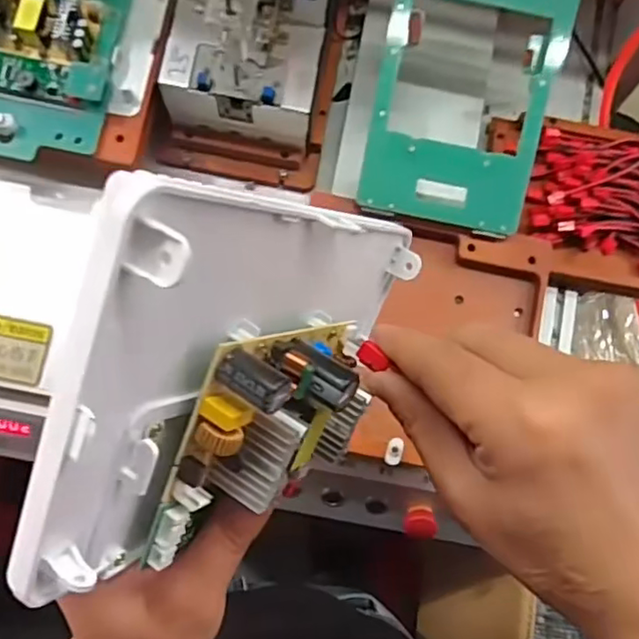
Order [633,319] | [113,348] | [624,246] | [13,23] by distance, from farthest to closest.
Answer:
[633,319] > [624,246] > [13,23] > [113,348]

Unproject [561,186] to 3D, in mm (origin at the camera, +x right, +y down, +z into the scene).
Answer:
(214, -114, 567)

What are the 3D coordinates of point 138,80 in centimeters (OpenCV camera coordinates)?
(-14.5, -18.7, 52.7)

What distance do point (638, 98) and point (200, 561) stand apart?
0.733m

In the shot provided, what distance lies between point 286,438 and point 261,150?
1.368ft

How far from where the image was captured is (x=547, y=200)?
56.4cm

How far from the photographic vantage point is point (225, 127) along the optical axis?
0.552 metres

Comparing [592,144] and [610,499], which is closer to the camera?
[610,499]

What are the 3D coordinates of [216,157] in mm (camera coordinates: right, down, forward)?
(-92, -140, 577)

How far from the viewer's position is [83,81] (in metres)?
0.503

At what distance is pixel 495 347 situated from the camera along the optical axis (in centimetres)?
22.5

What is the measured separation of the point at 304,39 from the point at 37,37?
210mm

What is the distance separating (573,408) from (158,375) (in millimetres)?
128

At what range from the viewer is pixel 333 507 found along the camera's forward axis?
0.526 meters

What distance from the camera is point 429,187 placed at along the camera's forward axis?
503 mm

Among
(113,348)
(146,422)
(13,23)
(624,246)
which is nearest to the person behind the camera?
(113,348)

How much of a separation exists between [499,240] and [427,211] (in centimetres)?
6.2

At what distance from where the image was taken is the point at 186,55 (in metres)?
0.517

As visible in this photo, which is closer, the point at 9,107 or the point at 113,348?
the point at 113,348

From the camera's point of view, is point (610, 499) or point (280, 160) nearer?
point (610, 499)

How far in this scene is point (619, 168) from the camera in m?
0.560

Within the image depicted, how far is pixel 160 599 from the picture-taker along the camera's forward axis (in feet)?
0.737

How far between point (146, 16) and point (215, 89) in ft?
0.296
